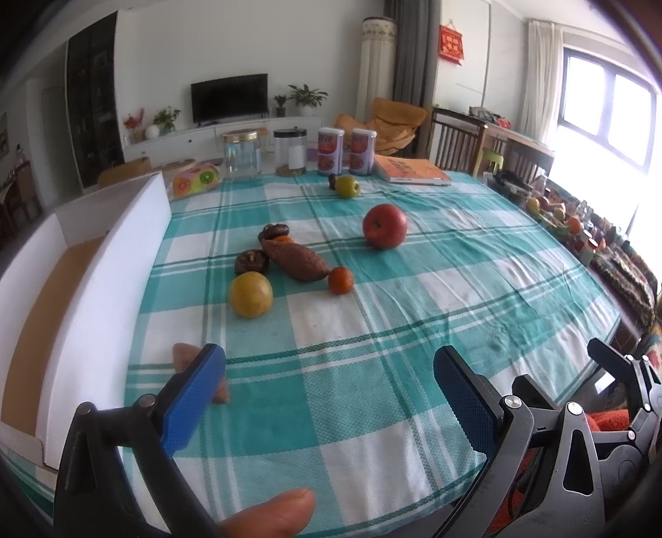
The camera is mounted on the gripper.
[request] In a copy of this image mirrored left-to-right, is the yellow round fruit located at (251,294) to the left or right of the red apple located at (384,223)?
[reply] right
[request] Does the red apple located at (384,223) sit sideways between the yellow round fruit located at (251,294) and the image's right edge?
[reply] yes
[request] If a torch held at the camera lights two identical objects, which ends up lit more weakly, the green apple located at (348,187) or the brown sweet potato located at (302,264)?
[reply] the green apple
